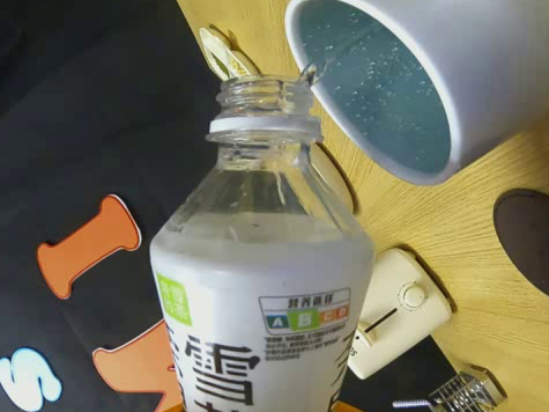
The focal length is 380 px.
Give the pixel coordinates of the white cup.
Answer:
[469,66]

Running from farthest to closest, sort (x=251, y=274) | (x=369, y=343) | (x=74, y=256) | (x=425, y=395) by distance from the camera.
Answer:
(x=74, y=256) → (x=425, y=395) → (x=369, y=343) → (x=251, y=274)

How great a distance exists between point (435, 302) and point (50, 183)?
93.9 cm

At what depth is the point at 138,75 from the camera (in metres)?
0.92

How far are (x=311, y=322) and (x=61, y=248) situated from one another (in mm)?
934

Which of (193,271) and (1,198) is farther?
(1,198)

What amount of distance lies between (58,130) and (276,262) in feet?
3.47

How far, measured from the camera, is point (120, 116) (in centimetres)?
89.4

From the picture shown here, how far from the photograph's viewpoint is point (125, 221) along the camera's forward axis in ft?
2.72

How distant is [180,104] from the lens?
881 millimetres

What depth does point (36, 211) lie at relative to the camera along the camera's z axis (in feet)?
2.86

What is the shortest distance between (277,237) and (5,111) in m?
1.27

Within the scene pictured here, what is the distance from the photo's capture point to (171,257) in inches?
3.17

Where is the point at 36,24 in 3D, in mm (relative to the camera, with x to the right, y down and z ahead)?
(-711, -671, 865)

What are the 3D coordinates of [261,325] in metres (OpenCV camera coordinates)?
(-0.003, 0.029, 0.077)

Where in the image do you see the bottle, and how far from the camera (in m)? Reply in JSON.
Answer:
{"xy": [262, 302], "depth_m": 0.076}

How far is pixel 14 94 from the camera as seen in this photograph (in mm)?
938

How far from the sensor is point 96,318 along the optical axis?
78.2 centimetres

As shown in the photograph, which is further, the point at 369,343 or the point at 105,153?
the point at 105,153
